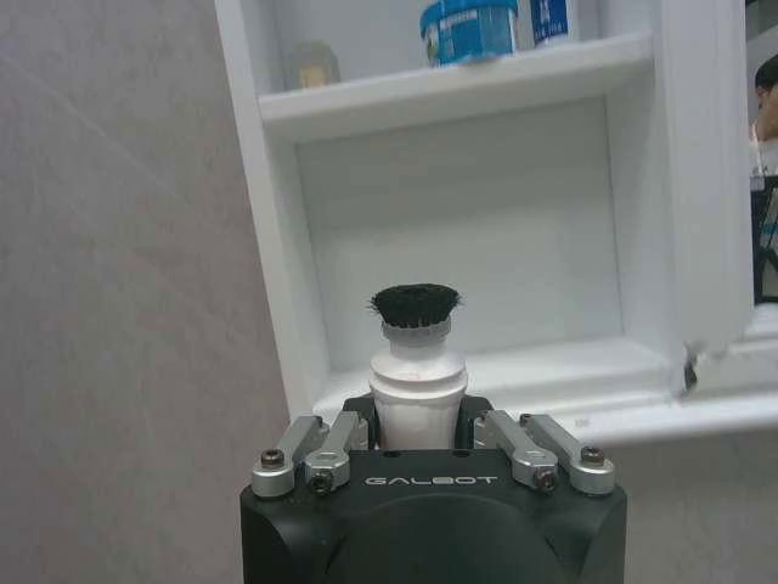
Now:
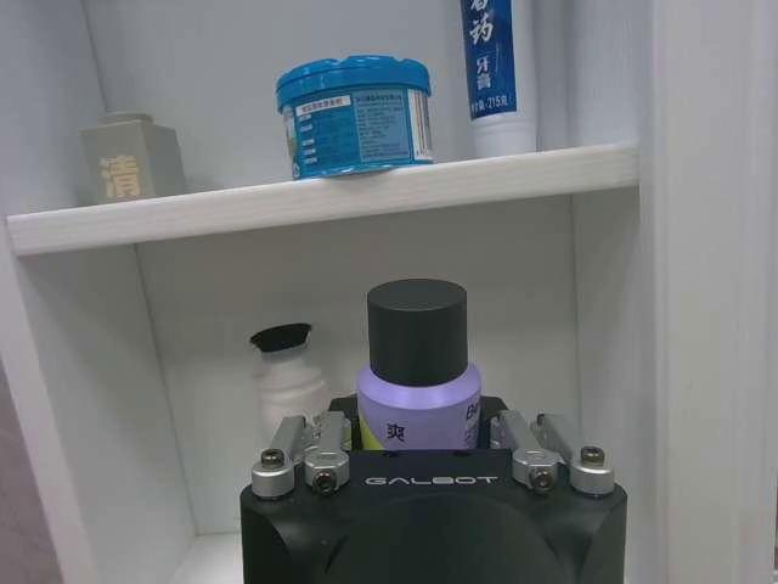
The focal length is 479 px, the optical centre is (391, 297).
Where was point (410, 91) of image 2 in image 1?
[509, 9]
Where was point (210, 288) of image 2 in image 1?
[351, 172]
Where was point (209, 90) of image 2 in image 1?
[354, 33]
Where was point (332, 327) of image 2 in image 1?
[437, 198]
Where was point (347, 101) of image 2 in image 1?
[474, 14]
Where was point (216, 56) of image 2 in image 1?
[360, 9]
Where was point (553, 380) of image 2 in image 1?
[596, 232]
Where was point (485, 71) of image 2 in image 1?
[546, 8]
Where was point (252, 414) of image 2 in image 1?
[378, 265]
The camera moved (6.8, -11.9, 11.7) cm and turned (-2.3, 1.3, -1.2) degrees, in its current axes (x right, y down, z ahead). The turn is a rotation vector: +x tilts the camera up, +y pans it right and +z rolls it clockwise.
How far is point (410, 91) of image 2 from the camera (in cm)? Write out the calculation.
Same point in image 1: (509, 9)
Lens distortion: small
With the camera's turn undone = (509, 9) rotated by (2.3, -1.3, 1.2) degrees = (507, -14)
Disparity in y = -14 − 91 = -105 px
Pixels from centre = -14 − 297 = -311 px
Depth = (focal length × move down − pixels from centre × move ahead) ÷ disparity = (479 × (-11.9) − (-311) × 11.7) ÷ (-105) = (-5700.1 − (-3638.7)) ÷ (-105) = -2061.4 ÷ (-105) = 19.6 cm
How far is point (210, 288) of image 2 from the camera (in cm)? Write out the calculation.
Same point in image 1: (351, 172)
Lens distortion: small
With the camera's turn undone = (351, 172) rotated by (2.3, -1.3, 1.2) degrees = (342, 150)
Disparity in y = 150 − 288 = -138 px
Pixels from centre = 150 − 297 = -147 px
Depth = (focal length × move down − pixels from centre × move ahead) ÷ disparity = (479 × (-11.9) − (-147) × 11.7) ÷ (-138) = (-5700.1 − (-1719.9)) ÷ (-138) = -3980.2 ÷ (-138) = 28.8 cm
